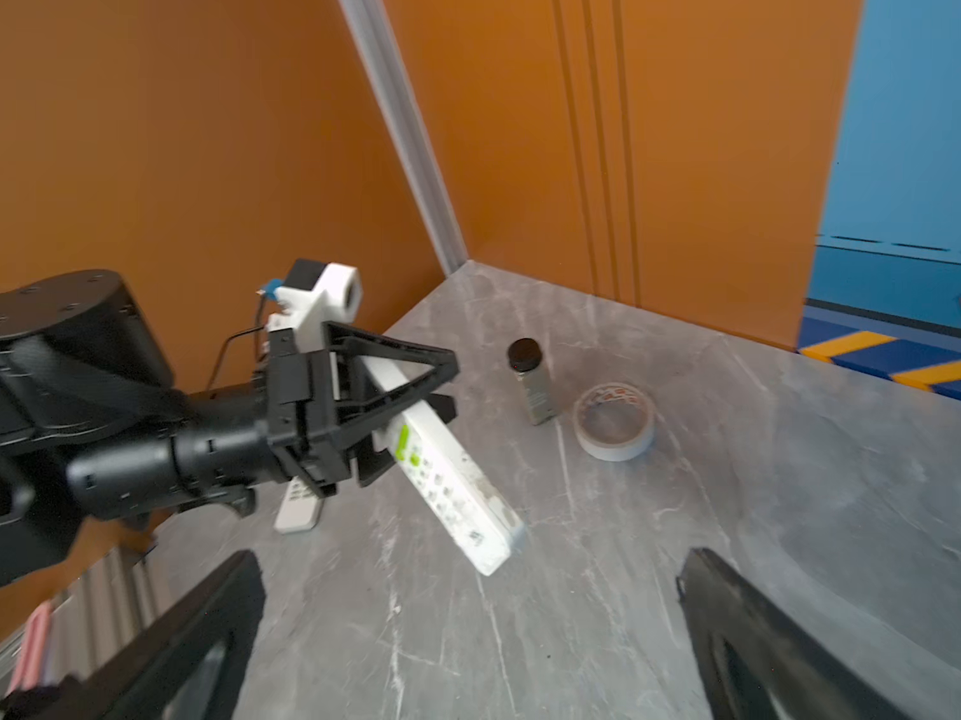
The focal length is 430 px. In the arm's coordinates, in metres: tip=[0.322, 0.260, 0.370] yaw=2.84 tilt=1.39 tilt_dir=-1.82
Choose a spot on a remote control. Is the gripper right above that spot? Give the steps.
Remote control: pixel (453, 486)
Spot straight below the gripper: below the picture
Offset right in the picture ≈ -0.039 m
Offset up in the picture ≈ 0.095 m
Picture right, in the arm's axes = (cos(yaw), sin(yaw)) = (cos(2.84), sin(2.84)) = (-0.955, 0.297)
Picture up, in the arm's axes = (-sin(yaw), cos(yaw)) = (-0.297, -0.955)
Move = offset right * picture right + offset up * picture up = -0.039 * (-0.955, 0.297) + 0.095 * (-0.297, -0.955) = (0.009, -0.102) m
Goal = tip + move = (0.322, 0.260) + (0.009, -0.102) = (0.331, 0.158) m
Distance to move = sqrt(0.009^2 + (-0.102)^2) = 0.102 m
Lined up (within 0.02 m)? 0.102 >= 0.02, so no
